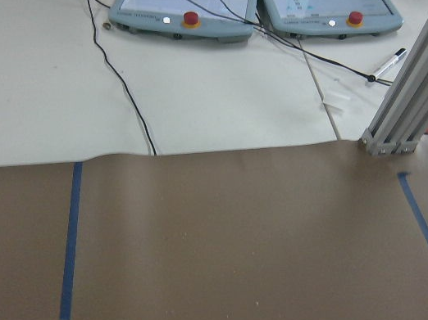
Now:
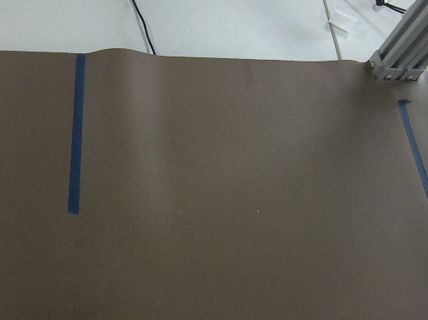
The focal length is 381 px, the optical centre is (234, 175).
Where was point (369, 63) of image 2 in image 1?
[361, 141]
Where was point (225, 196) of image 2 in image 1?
[222, 291]
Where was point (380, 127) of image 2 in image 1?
[381, 202]
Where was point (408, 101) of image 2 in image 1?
[408, 174]
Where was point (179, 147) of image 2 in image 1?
[173, 243]
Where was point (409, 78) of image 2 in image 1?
[405, 150]
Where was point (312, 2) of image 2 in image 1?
[305, 87]
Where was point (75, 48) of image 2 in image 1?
[81, 153]
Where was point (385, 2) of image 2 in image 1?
[377, 78]
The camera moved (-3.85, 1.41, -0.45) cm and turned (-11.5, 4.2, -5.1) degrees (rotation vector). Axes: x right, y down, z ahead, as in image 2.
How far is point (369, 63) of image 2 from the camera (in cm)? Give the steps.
Match in image 1: (361, 141)
Lens distortion: small
Without the rotation = (361, 141) rotated by (11.5, -4.2, 5.1) degrees = (341, 74)
Parallax in x = 341 - 369 = -28 px
Pixels from centre = 341 - 234 = 107 px
Depth = (focal length · move right - pixels from centre · move ahead) / parallax = (381 · (-3.85) - 107 · (-0.45)) / (-28) = (-1466.85 - (-48.15)) / (-28) = -1418.7 / (-28) = 50.7 cm
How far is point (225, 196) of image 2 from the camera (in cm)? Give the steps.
Match in image 1: (222, 291)
Lens distortion: small
Without the rotation = (222, 291) rotated by (11.5, -4.2, 5.1) degrees = (188, 209)
Parallax in x = 188 - 225 = -37 px
Pixels from centre = 188 - 234 = -46 px
Depth = (focal length · move right - pixels from centre · move ahead) / parallax = (381 · (-3.85) - (-46) · (-0.45)) / (-37) = (-1466.85 - 20.7) / (-37) = -1487.55 / (-37) = 40.2 cm
